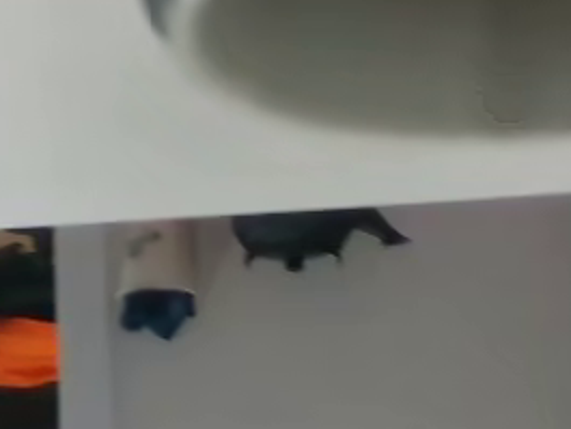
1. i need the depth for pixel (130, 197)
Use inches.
23.2
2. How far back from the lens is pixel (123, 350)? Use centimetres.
150.6
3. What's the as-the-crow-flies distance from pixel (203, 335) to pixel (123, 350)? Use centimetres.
9.4
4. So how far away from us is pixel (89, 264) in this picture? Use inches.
60.2
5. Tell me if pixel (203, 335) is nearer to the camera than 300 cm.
yes
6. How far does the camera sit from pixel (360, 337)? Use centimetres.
147.6
